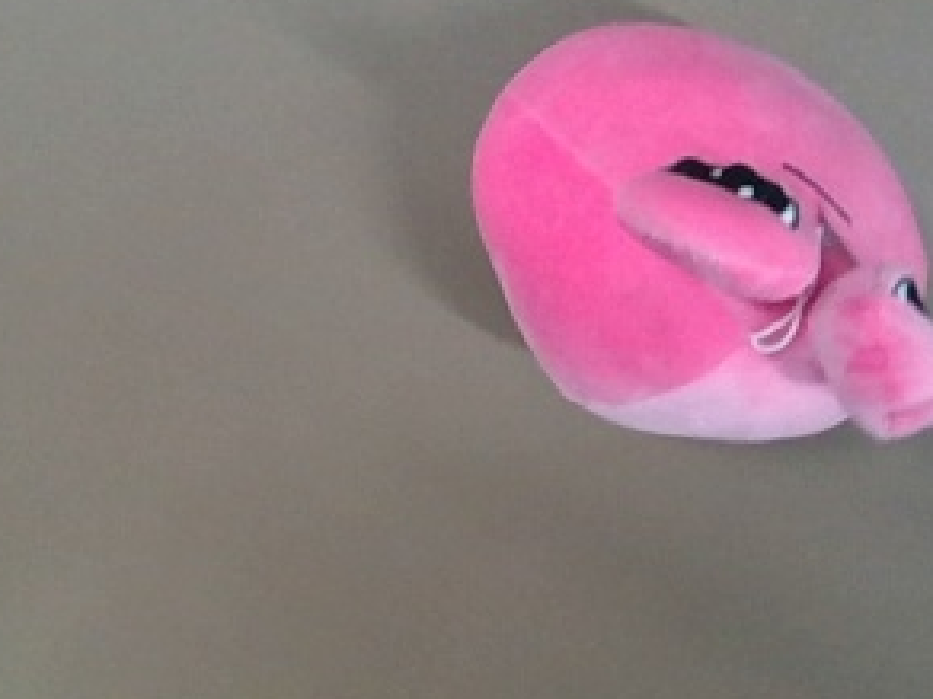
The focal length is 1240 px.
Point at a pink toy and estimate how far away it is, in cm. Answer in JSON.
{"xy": [698, 225], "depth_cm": 35.7}
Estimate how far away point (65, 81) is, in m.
0.551
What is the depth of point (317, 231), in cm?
55.7
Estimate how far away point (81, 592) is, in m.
0.632
